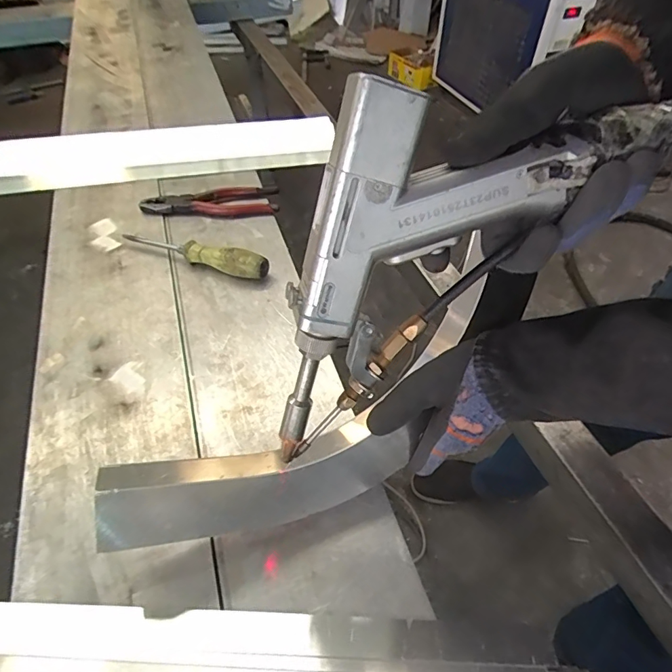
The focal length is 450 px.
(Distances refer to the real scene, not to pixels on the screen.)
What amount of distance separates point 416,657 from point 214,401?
28.1 centimetres

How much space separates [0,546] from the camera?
0.953 m

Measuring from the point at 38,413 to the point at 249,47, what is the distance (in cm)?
155.1

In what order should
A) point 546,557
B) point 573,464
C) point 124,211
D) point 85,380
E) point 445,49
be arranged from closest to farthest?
point 85,380 → point 573,464 → point 124,211 → point 546,557 → point 445,49

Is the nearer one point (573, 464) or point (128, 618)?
point (128, 618)

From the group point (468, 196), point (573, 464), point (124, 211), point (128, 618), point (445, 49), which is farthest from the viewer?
point (445, 49)

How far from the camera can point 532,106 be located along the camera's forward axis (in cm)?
24.5

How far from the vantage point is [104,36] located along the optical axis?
1.127 meters

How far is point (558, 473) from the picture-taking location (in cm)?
54.4

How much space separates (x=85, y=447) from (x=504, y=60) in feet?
6.938

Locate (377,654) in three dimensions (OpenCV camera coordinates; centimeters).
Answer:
(2.9, 22.6, 30.2)

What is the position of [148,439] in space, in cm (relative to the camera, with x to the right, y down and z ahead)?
(-17.7, 9.8, 42.1)

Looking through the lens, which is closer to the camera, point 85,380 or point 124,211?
point 85,380

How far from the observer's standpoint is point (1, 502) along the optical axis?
1.014m

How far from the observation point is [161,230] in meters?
0.636

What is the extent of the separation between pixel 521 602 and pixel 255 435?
2.637ft

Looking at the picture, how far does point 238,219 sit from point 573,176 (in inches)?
19.18

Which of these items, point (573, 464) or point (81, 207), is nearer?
point (573, 464)

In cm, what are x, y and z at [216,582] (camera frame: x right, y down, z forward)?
(-9.3, 19.2, 33.8)

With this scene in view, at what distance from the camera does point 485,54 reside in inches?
77.36

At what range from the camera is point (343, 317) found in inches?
10.40

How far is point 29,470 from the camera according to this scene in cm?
40.1

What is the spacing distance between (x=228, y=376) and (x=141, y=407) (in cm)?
8.9
